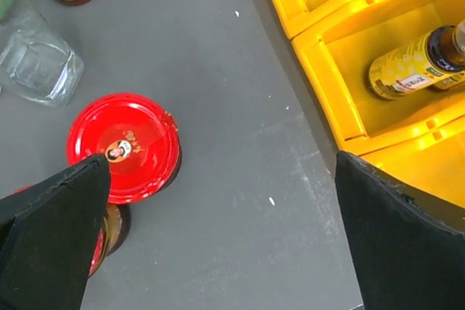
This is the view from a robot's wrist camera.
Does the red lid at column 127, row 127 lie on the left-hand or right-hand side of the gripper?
Left.

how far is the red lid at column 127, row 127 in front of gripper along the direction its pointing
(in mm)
Roughly 59 mm.

